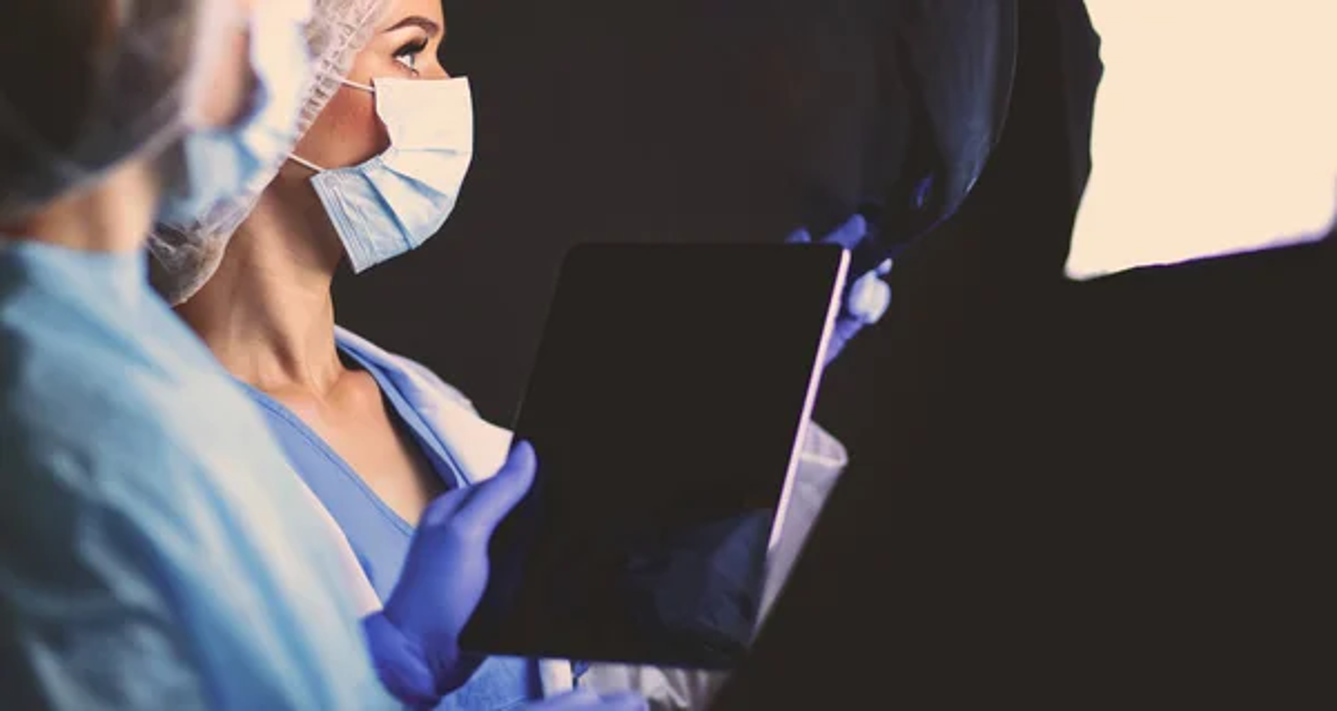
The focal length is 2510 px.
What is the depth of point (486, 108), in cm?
149.7
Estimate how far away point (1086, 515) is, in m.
1.730
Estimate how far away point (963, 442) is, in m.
1.756
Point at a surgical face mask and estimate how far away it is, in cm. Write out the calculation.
Location: (402, 170)
Endpoints: (350, 261), (453, 79)
Apparent span = √((453 − 350)² + (261 − 79)²) = 209 px
Actual span ≈ 12.2 cm
Distance = focal length × actual span ÷ apparent span = 2510 × 12.2 ÷ 209 = 146.5 cm
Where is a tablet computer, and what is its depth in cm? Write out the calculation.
Location: (658, 451)
Endpoints: (573, 656), (743, 246)
Apparent span = √((743 − 573)² + (656 − 246)²) = 444 px
Actual span ≈ 23.8 cm
Distance = focal length × actual span ÷ apparent span = 2510 × 23.8 ÷ 444 = 134.5 cm
